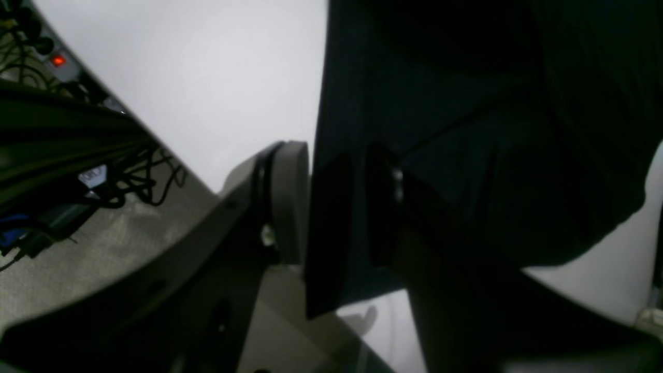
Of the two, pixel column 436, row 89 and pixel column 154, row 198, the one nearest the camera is pixel column 436, row 89.
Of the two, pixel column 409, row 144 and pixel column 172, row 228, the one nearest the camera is pixel column 409, row 144.
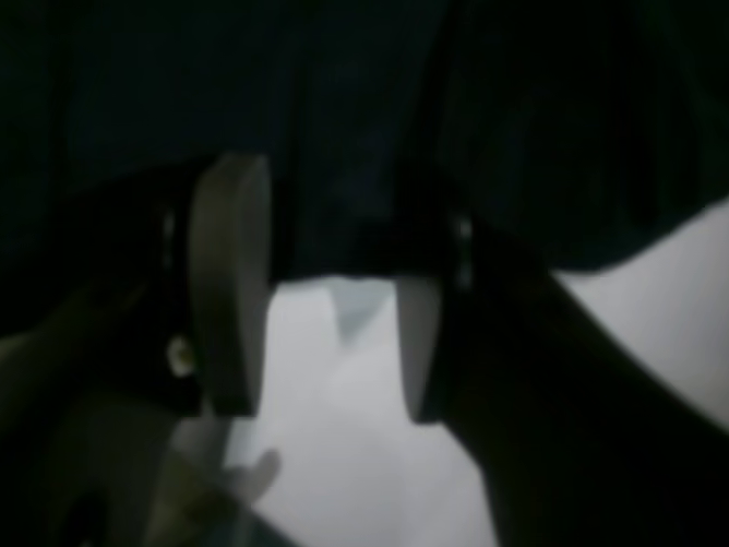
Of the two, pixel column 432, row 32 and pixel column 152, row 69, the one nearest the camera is pixel column 152, row 69.
